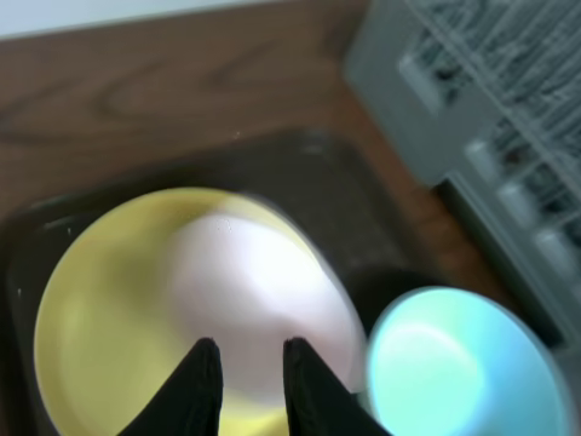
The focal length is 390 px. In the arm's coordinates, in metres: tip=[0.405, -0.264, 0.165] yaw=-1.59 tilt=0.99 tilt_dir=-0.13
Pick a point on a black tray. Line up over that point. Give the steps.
Black tray: at (297, 167)
Spot straight below the gripper: (196, 408)
Offset right in the image ≈ 0.070 m
Offset up in the image ≈ 0.186 m
Image right, in the arm's axes = (cos(yaw), sin(yaw)) = (cos(-1.59), sin(-1.59)) = (-0.019, -1.000)
Image up, in the arm's axes = (-sin(yaw), cos(yaw)) = (1.000, -0.019)
Move = offset right × image right + offset up × image up = 0.070 × (-0.019, -1.000) + 0.186 × (1.000, -0.019) = (0.185, -0.074) m
Goal = tip + move = (0.405, -0.264) + (0.185, -0.074) = (0.590, -0.338) m
Distance to move = √(0.185² + (-0.074)²) = 0.199 m
Lined up before moving (within 0.02 m)? 0.199 ≥ 0.02, so no
